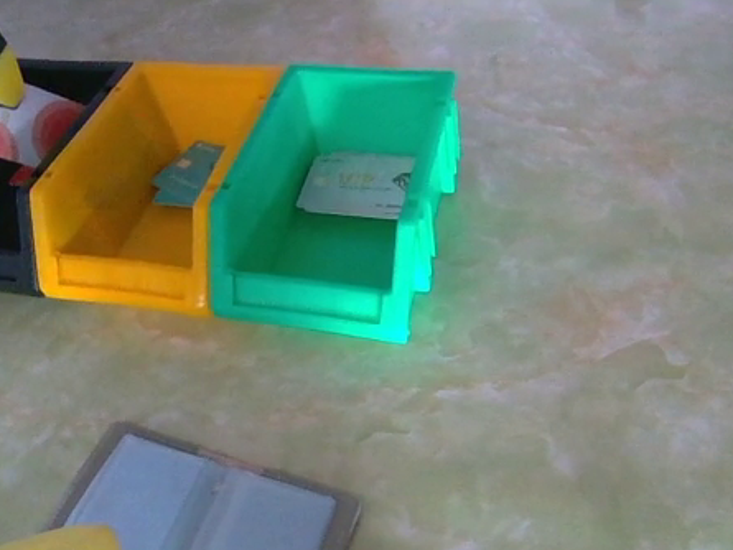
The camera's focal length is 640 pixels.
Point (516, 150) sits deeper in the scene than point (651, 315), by 11.1 centimeters.
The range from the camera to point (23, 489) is 37.4 centimeters.
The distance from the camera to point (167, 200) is 48.9 centimeters.
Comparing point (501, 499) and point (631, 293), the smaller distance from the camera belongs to point (501, 499).
